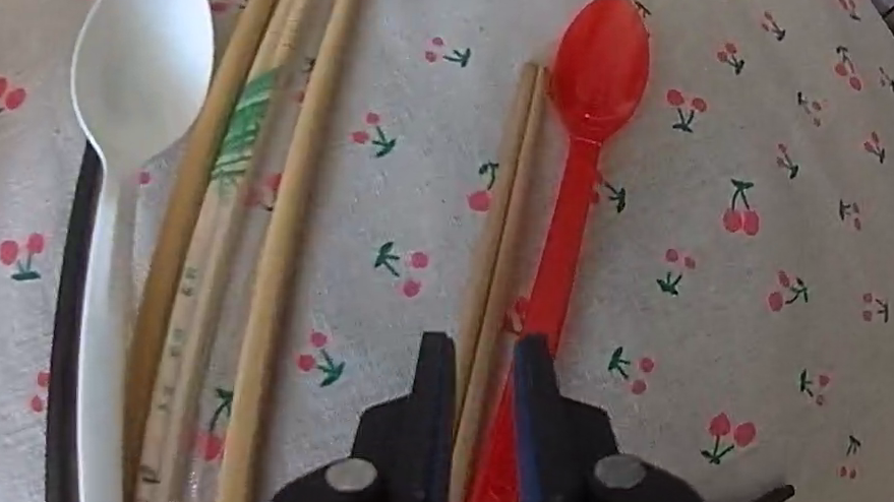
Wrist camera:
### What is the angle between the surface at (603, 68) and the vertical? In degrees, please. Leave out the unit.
75

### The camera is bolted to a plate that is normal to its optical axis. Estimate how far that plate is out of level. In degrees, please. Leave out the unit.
18

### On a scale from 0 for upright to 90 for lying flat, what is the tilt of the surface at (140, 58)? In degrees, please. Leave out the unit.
62

